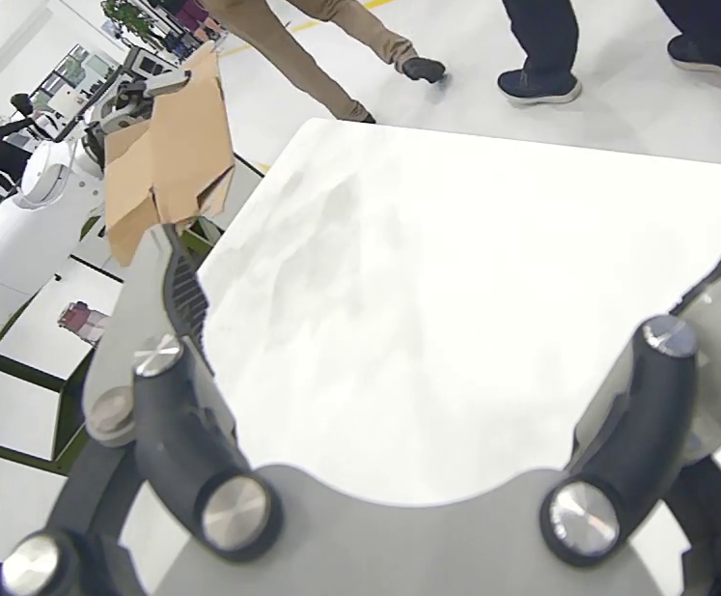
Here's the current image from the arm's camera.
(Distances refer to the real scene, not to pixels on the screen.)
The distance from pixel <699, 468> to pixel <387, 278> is 40.4 cm.
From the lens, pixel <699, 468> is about 7.8 cm away.
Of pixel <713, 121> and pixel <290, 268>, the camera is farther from pixel <713, 121>.
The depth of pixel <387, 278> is 47.7 cm.
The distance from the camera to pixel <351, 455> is 41.6 cm.
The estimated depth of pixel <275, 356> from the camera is 56.0 cm.
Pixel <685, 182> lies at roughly 28.2 cm from the camera.
